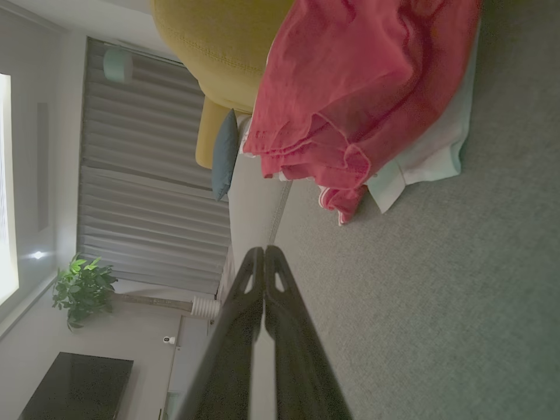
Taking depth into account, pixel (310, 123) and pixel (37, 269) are 4.60 m apart.
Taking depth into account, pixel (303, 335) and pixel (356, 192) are 0.16 m apart.
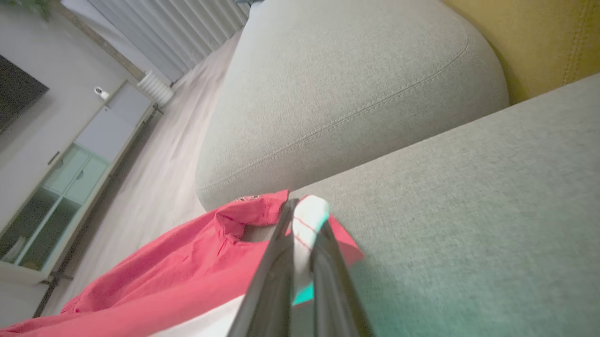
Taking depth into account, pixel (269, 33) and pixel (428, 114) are 0.55 m apart.
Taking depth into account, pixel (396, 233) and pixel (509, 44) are 0.33 m apart.
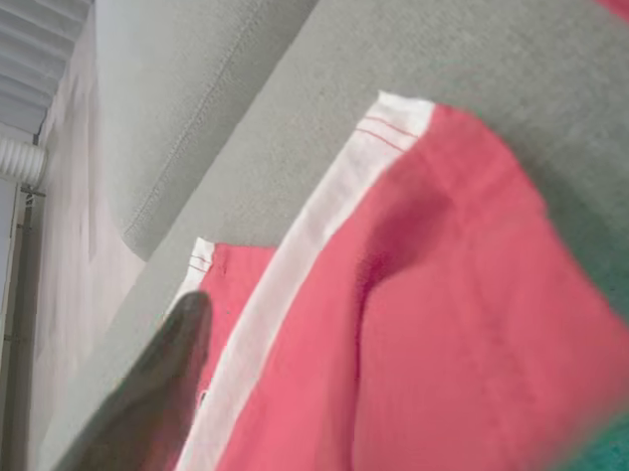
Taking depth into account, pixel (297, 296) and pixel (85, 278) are 1.93 m apart.
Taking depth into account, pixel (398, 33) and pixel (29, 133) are 4.35 m apart.
